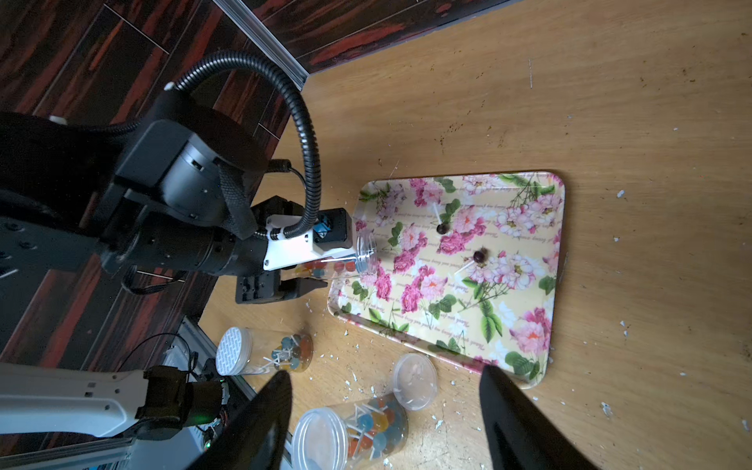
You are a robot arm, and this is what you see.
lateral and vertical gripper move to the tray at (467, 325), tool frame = right 9.5 cm, down 12.9 cm
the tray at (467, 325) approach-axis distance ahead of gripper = 15.7 cm
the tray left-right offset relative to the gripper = right 9.5 cm
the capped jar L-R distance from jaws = left 16.2 cm
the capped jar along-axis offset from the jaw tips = 18.2 cm
